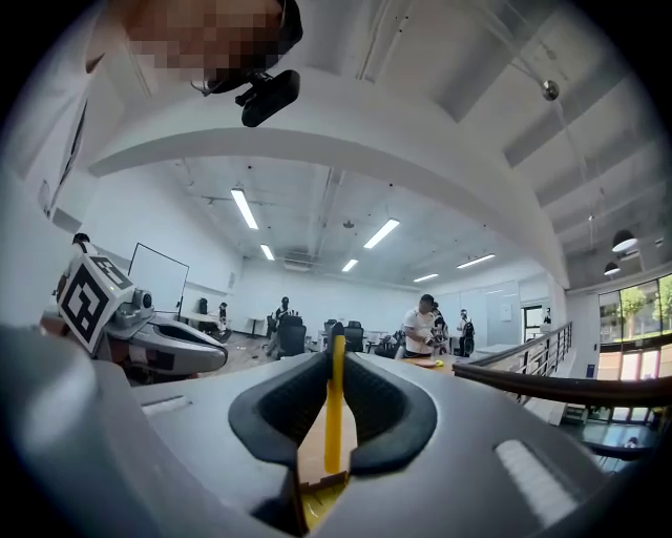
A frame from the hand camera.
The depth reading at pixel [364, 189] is 114 inches.
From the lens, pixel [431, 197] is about 42 inches away.
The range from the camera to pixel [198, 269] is 133 inches.
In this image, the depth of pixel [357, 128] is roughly 31 inches.
